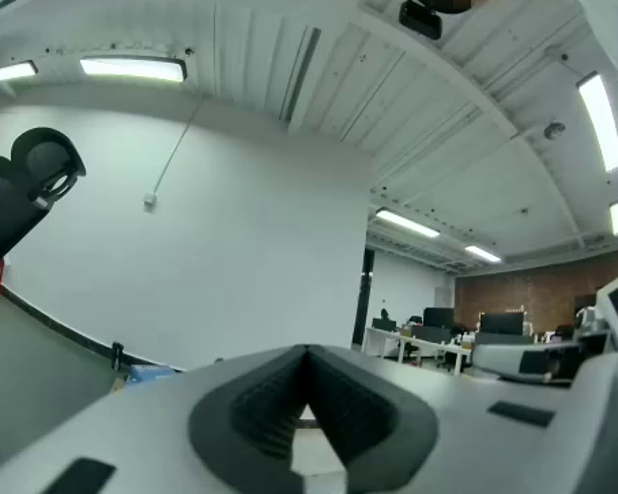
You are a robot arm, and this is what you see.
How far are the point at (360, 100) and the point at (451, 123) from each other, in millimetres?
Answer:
841 mm
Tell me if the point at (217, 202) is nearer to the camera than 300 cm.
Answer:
yes
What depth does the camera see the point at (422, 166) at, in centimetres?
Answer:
205.5 cm
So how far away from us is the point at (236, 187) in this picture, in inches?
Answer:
62.6 in
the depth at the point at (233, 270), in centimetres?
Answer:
148.3 cm
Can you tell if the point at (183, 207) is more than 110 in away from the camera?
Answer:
no
